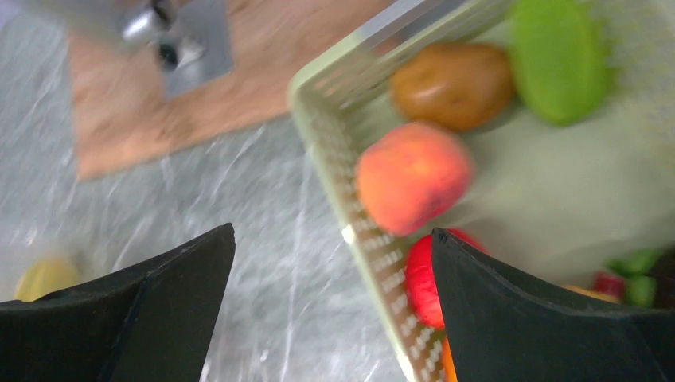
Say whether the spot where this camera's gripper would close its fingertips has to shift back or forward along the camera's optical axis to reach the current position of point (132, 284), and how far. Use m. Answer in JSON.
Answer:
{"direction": "back", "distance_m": 0.068}

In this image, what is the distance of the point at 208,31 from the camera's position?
14.70 inches

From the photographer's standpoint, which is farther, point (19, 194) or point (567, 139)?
point (19, 194)

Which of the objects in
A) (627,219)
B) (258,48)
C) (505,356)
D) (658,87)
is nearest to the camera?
(505,356)

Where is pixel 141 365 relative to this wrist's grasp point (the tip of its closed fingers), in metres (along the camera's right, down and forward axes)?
(-0.043, 0.023, -0.067)

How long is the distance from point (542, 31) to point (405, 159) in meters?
0.12

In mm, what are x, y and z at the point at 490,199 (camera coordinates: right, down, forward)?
(116, 8, 271)

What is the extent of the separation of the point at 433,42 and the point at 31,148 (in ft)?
1.96

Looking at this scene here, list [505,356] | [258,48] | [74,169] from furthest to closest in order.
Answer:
1. [74,169]
2. [258,48]
3. [505,356]

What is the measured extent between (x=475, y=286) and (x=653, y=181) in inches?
8.81

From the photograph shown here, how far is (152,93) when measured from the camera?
1.325 feet

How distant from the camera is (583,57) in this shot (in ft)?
0.69

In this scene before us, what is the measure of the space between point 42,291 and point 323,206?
361 mm

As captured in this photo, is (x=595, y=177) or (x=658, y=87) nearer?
(x=658, y=87)

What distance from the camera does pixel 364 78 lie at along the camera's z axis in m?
0.27

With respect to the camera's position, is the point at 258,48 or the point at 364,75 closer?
the point at 364,75

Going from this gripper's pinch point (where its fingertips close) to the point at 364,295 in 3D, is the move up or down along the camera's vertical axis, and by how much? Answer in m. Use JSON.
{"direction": "down", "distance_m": 0.076}

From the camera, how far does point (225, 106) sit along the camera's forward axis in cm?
36.4

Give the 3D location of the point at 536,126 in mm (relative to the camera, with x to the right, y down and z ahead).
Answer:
(147, -48, 261)

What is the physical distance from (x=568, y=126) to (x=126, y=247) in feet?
1.59

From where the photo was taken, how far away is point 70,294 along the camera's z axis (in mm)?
73

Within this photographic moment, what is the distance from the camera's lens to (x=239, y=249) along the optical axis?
0.36 meters

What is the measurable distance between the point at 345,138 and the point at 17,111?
0.57 metres

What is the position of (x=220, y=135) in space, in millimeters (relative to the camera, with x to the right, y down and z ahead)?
(-133, -58, 372)

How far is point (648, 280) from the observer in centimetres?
19.6

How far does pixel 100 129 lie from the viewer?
1.437 feet

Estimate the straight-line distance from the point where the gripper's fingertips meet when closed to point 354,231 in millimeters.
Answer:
82
